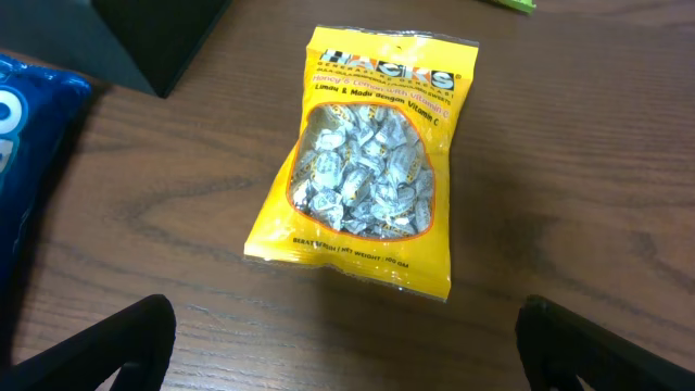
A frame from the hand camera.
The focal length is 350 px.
Sweeping your eyes across the image from left to right, which do you reach first, the blue Oreo pack or the yellow sweet packet near column 353, row 216? Answer in JSON.
Answer: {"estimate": "the blue Oreo pack"}
To nest the yellow sweet packet near column 353, row 216 onto the blue Oreo pack, which horizontal direction must the yellow sweet packet near column 353, row 216 move as the camera sees it: right or left? Answer in JSON.
Answer: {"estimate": "left"}
With a gradient filter shading the upper part of the frame, which of the blue Oreo pack or the yellow sweet packet near column 353, row 216 receives heavier shading? Answer in JSON.
Answer: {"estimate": "the blue Oreo pack"}
With scissors working down from the picture's top, which of the blue Oreo pack or the yellow sweet packet near column 353, row 216 do they reach first? Answer in JSON.
Answer: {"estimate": "the blue Oreo pack"}
